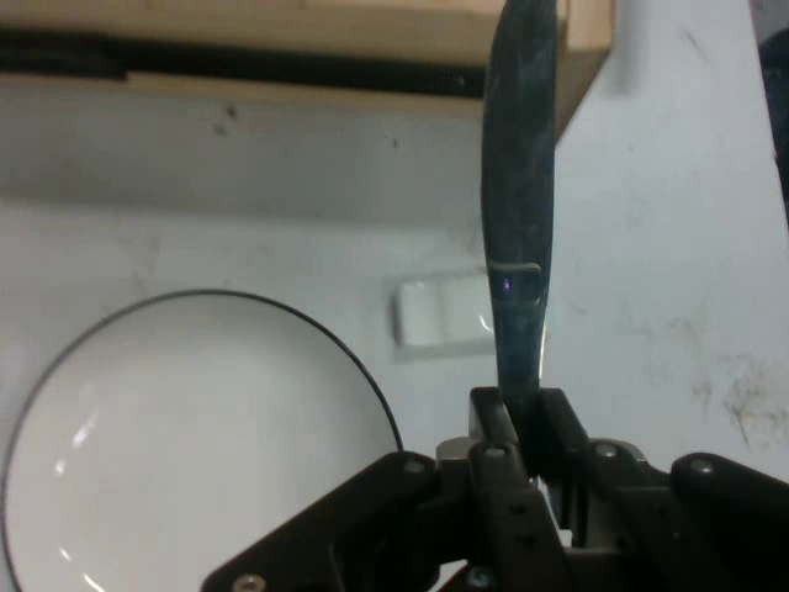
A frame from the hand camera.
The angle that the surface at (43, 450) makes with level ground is 31°.
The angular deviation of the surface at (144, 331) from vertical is 49°.
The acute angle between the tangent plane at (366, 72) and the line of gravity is 17°.
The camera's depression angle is 80°.
